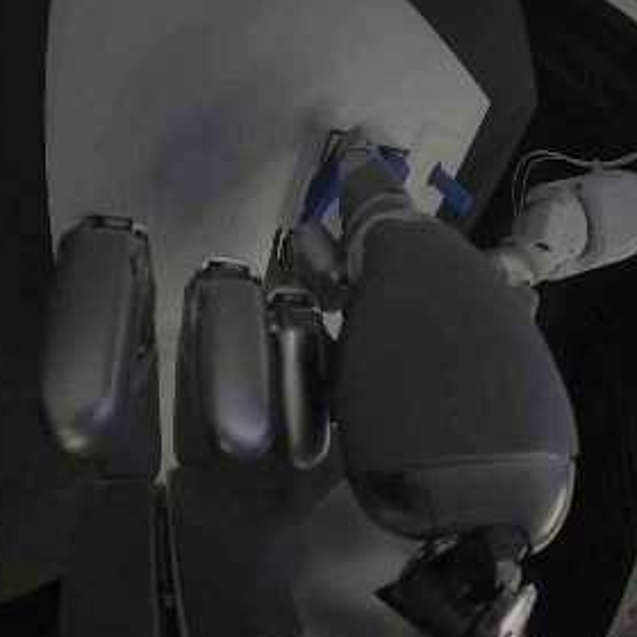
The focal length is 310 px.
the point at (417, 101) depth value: 21 centimeters
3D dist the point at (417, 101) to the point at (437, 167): 8 centimeters
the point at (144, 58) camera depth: 8 centimeters
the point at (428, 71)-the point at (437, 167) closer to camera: the point at (428, 71)
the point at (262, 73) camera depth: 12 centimeters
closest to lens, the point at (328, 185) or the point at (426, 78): the point at (328, 185)
